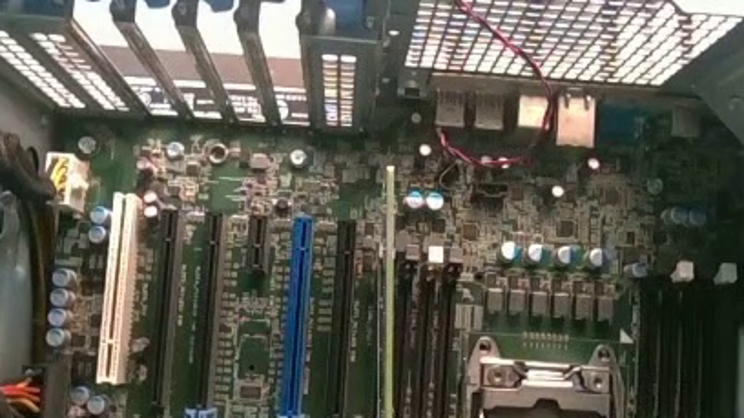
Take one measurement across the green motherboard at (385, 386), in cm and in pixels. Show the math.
Real size ≈ 27.6 cm
Opposite edges: (74, 384), (669, 389)
Apparent size = √((669 - 74)² + (389 - 384)²) = 595 px
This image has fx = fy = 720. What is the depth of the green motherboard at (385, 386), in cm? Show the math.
Depth = focal length · real size / apparent size = 720 · 27.6 / 595 = 33.4 cm
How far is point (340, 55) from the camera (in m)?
0.247
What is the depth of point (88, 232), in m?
0.336
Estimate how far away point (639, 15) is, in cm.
24.8
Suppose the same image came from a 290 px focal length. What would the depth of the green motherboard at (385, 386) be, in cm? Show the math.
Depth = focal length · real size / apparent size = 290 · 27.6 / 595 = 13.5 cm
